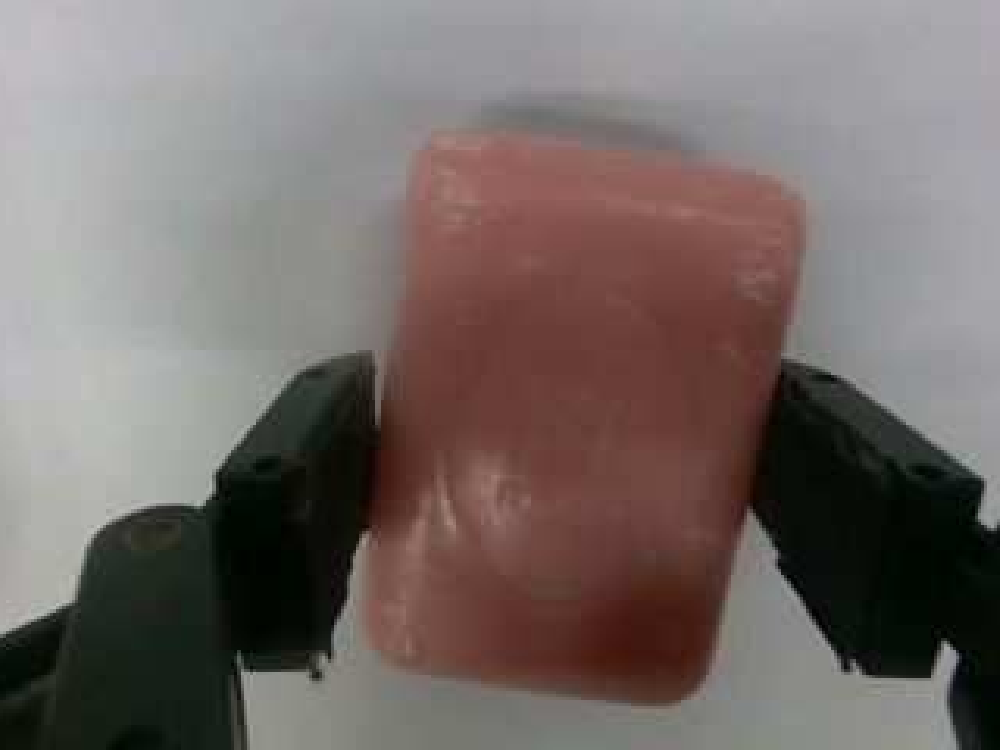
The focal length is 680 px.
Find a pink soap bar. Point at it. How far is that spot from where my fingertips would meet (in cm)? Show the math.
Where the fingertips would meet: at (546, 414), depth: about 11.2 cm
Pink soap bar: at (601, 279), depth: about 7.6 cm
Ahead = object depth - fingertip depth = 7.6 - 11.2 = -3.6 cm
Right of the fingertips: about 0.3 cm
Down from the fingertips: about -1.7 cm
Total distance = sqrt(ahead^2 + right^2 + down^2) = sqrt((-3.6)^2 + 0.3^2 + (-1.7)^2) = 4.0 cm
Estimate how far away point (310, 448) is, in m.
0.071
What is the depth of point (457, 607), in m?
0.082
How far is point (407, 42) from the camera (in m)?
0.109
